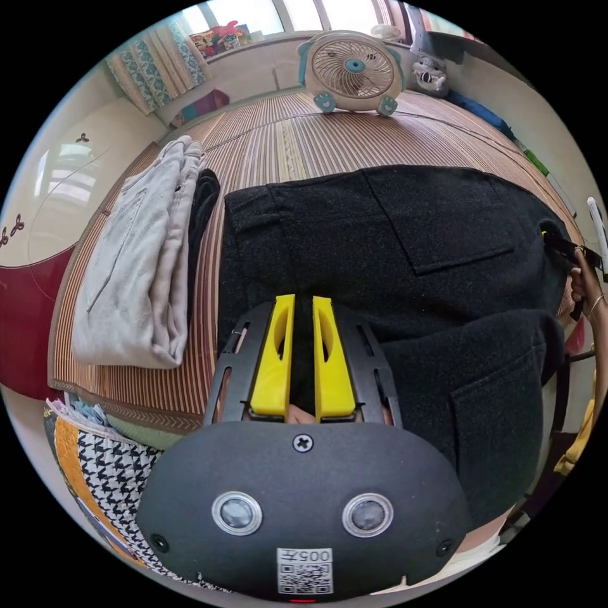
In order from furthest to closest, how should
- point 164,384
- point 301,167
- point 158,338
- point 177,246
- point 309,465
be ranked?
point 301,167 > point 164,384 > point 177,246 > point 158,338 > point 309,465

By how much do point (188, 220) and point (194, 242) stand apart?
6.2 centimetres

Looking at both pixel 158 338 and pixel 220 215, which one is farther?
pixel 220 215

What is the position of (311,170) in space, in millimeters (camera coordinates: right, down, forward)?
(9, -235, 249)

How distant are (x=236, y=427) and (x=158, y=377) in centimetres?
27.6

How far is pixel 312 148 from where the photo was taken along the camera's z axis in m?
0.267

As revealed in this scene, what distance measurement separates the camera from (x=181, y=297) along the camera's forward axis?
0.535 feet

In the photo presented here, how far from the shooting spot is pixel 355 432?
0.050 m

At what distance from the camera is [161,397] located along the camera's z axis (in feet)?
0.674

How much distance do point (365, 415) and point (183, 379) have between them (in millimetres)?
256

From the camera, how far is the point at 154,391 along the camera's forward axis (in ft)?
0.684

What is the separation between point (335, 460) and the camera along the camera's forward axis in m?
0.043

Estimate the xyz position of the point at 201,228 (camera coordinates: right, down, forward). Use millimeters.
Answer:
(-169, -129, 241)

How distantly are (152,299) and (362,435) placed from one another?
0.583 feet

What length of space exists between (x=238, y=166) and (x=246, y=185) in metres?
0.085

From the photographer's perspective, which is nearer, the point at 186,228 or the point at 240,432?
the point at 240,432

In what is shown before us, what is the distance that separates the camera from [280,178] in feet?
0.820

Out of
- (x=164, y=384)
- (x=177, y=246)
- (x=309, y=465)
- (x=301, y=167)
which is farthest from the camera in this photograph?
(x=301, y=167)

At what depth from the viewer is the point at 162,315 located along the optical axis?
131 mm

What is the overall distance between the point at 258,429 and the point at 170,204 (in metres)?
0.223

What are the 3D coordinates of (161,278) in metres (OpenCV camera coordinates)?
(-0.135, -0.029, 0.132)

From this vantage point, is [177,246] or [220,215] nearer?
[177,246]

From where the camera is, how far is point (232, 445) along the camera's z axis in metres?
0.045
